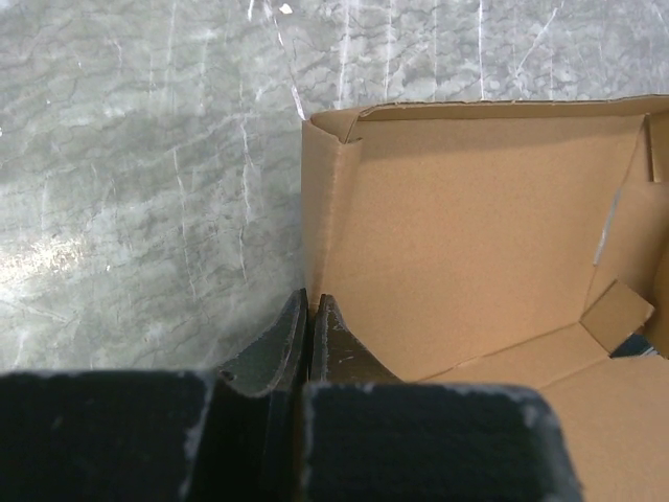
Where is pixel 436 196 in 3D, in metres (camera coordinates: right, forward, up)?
(0.041, 0.164, 0.023)

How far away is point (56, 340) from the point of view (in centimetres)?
14.8

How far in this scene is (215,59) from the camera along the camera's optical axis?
0.191m

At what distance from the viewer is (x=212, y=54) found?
7.49 inches

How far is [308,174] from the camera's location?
0.126m

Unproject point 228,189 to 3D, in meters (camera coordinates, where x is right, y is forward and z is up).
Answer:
(-0.047, 0.185, 0.029)

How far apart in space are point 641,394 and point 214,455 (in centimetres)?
25.8

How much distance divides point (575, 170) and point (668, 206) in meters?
0.066

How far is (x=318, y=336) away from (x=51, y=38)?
0.534 feet

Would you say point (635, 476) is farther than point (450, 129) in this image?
Yes

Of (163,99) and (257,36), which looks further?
(257,36)

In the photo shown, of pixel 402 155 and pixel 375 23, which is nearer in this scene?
pixel 402 155

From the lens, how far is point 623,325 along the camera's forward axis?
0.232 metres

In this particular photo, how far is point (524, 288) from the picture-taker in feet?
0.689

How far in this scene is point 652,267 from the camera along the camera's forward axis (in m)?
0.224

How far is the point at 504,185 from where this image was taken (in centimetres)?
17.7

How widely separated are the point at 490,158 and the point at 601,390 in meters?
0.148

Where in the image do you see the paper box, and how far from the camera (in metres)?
(469, 231), 0.179 metres
